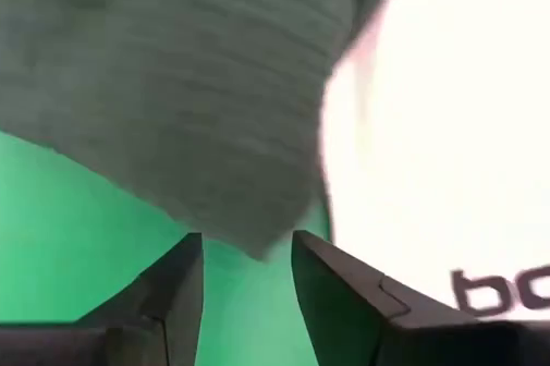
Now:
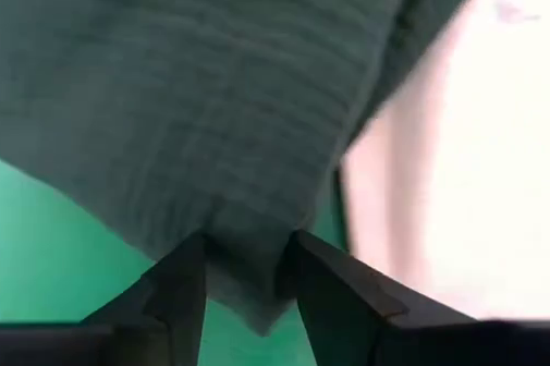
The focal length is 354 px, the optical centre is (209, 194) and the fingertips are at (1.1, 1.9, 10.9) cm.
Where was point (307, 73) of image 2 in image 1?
[293, 31]
